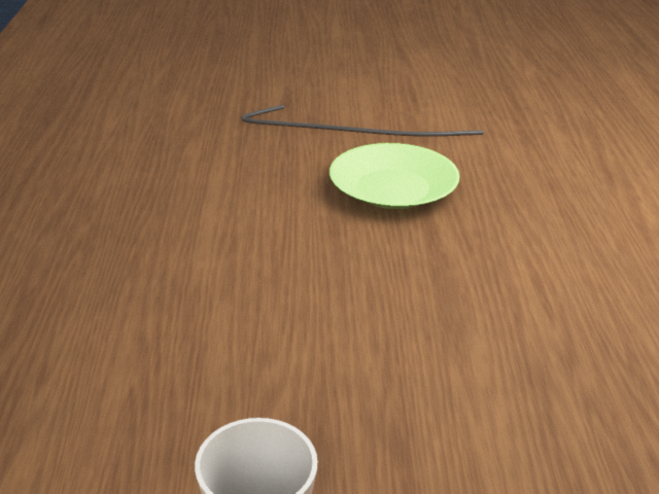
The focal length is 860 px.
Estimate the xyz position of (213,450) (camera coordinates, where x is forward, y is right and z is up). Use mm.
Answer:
(553, -75, -131)

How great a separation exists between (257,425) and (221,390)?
0.15 m

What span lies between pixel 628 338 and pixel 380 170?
1.187 feet

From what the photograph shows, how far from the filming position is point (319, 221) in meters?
0.93

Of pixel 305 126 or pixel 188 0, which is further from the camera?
pixel 188 0

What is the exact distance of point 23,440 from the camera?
0.66 m

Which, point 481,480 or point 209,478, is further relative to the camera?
point 481,480

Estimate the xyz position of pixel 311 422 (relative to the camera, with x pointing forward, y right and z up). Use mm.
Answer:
(680, -14, -138)

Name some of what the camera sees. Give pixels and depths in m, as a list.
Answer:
- plate (394, 175): 1.010 m

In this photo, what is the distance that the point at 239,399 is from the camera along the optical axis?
2.293 feet

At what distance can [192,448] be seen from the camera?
0.65 metres

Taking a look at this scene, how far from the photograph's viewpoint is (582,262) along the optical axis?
873mm

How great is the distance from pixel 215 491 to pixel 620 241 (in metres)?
0.54

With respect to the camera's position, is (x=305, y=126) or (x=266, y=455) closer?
(x=266, y=455)

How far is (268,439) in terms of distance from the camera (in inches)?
22.39

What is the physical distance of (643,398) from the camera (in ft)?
2.33

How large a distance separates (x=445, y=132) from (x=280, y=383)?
502 millimetres

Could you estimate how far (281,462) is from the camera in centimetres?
57.3
